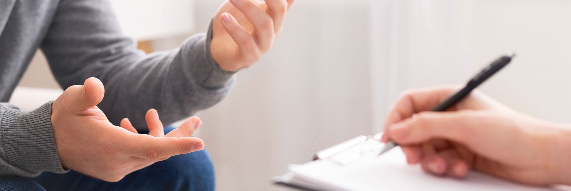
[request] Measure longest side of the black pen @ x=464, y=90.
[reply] About 14.1 centimeters
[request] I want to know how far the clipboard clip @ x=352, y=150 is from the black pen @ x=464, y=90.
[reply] About 11.0 centimeters
